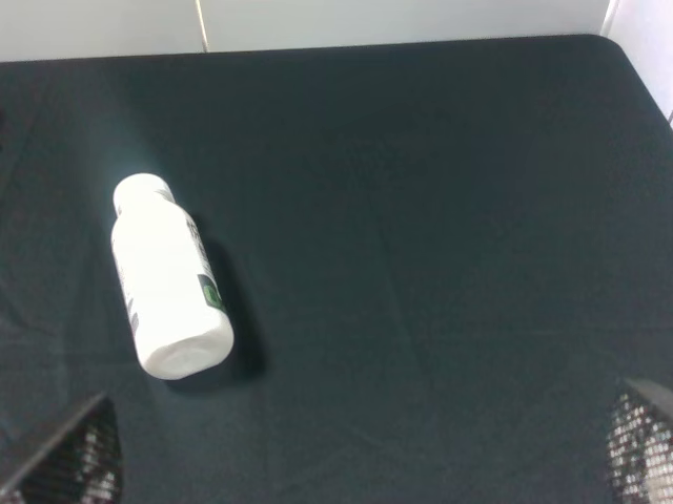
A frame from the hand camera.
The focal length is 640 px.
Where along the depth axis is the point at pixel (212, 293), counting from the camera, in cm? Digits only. 40.3
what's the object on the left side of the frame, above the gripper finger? It's a plastic bottle with a cap, lying on its side.
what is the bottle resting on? The bottle is lying on the dark cloth.
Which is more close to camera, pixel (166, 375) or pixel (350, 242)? pixel (166, 375)
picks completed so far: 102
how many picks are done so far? 102 picks
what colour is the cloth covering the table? very dark, black or dark green
